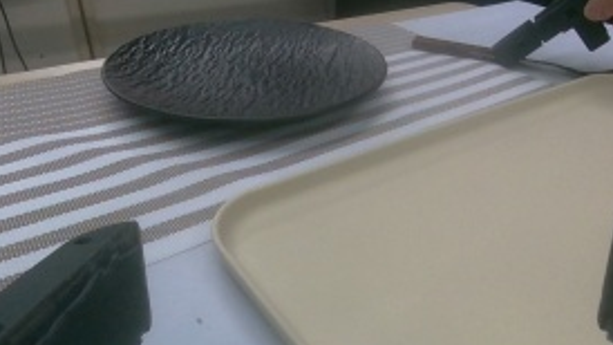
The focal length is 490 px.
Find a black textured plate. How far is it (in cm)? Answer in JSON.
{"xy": [262, 70], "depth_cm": 39.3}
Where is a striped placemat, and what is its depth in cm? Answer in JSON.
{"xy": [32, 162], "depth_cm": 28.2}
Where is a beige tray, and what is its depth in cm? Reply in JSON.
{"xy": [417, 258], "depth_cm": 22.3}
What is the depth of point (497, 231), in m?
0.242
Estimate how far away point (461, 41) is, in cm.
50.7
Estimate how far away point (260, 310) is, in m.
0.189
